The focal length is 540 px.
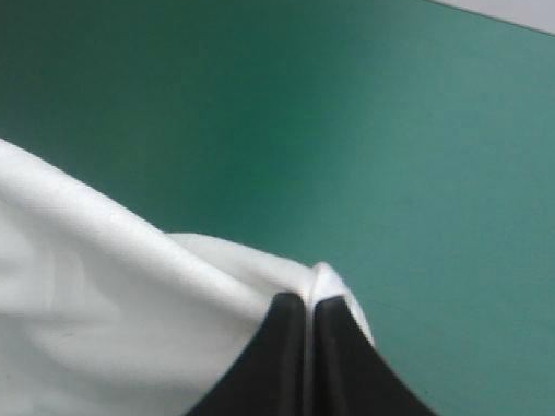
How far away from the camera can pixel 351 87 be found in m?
0.53

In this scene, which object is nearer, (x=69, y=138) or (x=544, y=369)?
(x=544, y=369)

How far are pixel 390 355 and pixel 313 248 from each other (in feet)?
0.35

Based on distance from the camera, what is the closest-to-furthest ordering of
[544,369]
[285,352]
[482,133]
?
[285,352], [544,369], [482,133]

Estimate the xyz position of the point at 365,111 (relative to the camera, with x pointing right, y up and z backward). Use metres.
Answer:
(0.085, 0.093, -0.515)

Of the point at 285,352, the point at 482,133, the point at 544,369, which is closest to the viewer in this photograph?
the point at 285,352

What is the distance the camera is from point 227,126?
1.697 ft

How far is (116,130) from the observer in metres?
0.52

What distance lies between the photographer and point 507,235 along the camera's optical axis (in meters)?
0.45

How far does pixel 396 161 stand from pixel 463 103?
94 mm

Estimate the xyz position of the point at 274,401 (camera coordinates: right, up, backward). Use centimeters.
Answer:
(0.0, -2.7, -7.8)

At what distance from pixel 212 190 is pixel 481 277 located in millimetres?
242

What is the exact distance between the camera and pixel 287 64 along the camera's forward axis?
0.55m

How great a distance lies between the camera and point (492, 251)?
0.45 meters

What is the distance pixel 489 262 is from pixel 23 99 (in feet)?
1.52

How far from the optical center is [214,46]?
1.843 ft

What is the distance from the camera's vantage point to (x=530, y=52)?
1.748ft

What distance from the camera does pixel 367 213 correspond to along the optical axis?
1.535 ft

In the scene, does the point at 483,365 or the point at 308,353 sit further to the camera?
the point at 483,365

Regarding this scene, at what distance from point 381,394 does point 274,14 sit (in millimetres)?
550

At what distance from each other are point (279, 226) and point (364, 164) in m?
0.10

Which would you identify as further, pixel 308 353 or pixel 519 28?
pixel 519 28

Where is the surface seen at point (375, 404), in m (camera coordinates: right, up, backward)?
(0.014, -0.028, -0.077)
